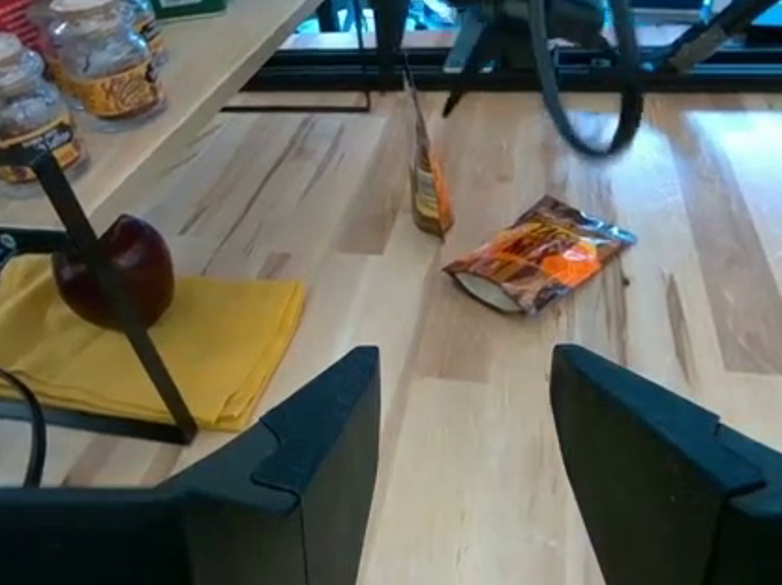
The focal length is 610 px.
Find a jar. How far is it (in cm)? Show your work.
Location: (104, 47)
Endpoints: (64, 72), (145, 45)
Span in the image = √((145 - 64)² + (72 - 45)²) = 85 px
Actual span ≈ 4.0 cm
Distance = focal length × actual span / span in the image = 610 × 4.0 / 85 = 28.7 cm
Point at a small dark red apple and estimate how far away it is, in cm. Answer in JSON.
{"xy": [134, 244], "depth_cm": 37.1}
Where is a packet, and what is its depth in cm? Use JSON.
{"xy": [550, 252], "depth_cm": 41.2}
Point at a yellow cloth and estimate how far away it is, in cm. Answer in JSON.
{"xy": [220, 334], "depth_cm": 39.2}
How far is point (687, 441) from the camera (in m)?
0.07
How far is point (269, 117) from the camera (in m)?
0.65
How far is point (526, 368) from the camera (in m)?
0.36
